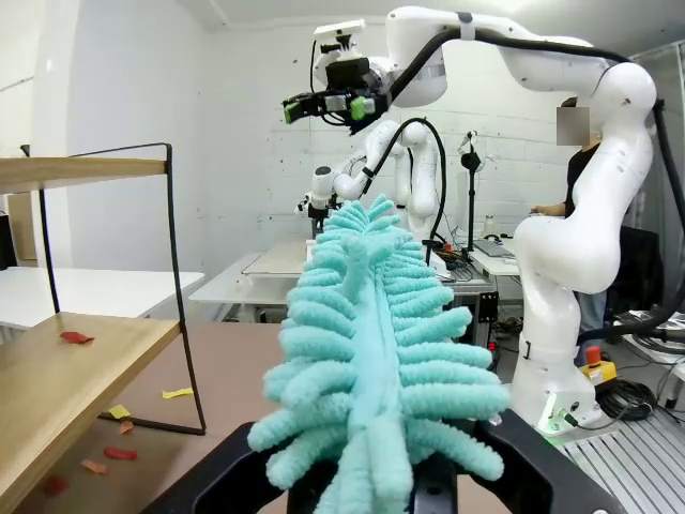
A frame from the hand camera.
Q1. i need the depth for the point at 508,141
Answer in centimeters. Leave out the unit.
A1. 308.8

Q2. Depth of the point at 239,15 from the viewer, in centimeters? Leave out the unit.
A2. 279.1

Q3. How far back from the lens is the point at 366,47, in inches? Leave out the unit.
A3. 115.6

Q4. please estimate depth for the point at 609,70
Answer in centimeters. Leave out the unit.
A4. 51.4

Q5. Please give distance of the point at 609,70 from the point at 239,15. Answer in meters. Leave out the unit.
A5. 3.204

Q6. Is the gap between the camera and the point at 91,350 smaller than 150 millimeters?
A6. Nope

